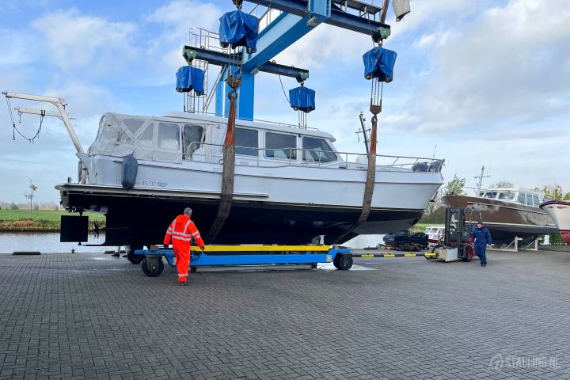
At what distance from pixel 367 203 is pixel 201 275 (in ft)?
14.1

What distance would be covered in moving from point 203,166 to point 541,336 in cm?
667

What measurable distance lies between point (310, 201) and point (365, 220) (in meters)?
1.60

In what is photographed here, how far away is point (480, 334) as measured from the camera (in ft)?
16.0

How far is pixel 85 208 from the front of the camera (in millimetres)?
8664

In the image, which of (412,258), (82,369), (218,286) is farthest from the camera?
(412,258)

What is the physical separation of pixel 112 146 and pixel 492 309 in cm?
763

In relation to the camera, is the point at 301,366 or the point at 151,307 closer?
the point at 301,366

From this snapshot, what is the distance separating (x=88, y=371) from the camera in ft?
11.0

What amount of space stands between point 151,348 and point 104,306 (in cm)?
196

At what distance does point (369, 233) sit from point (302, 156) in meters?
2.82

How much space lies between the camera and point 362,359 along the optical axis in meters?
3.86

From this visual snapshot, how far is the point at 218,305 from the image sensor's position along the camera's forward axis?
19.3ft

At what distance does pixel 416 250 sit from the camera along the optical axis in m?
17.6

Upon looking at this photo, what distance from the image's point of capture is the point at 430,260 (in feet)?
43.7

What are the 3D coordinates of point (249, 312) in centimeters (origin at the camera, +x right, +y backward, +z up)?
(-46, -553, -161)

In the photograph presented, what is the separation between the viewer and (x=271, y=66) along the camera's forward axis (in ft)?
49.0

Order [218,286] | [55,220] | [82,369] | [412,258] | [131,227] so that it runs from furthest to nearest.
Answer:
1. [55,220]
2. [412,258]
3. [131,227]
4. [218,286]
5. [82,369]

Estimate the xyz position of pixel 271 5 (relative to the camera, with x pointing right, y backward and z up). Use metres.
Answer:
(-0.35, -10.62, 4.64)

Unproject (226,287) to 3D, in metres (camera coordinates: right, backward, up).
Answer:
(-1.02, -7.29, -1.69)

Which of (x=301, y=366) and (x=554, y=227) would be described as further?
(x=554, y=227)

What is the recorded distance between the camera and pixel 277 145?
33.6 feet
